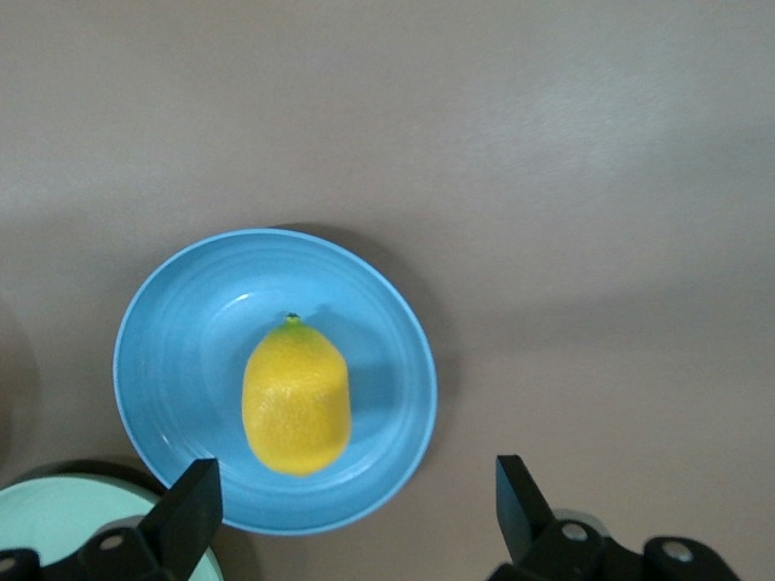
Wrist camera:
> Let's figure out how wide the lemon located at <297, 397> is. Use inches. Reply in plain English.
Roughly 2.2 inches.
> Estimate the actual length of the lemon located at <297, 397>. Use inches. Reply in plain English.
Approximately 3.5 inches.
> Who's farther from the camera here, the blue plate located at <171, 364> or the lemon located at <297, 397>? Reply in plain English.
That's the blue plate.
